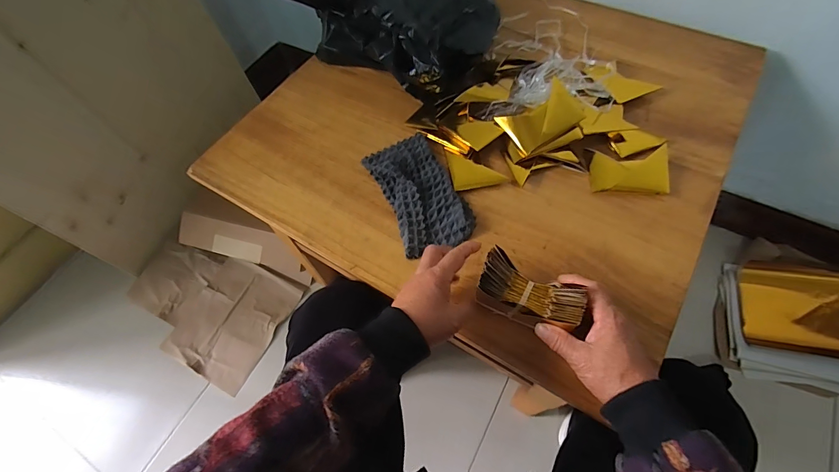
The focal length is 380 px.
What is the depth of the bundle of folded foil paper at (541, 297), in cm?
39.6
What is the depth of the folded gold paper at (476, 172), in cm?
53.2
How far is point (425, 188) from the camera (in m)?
0.499
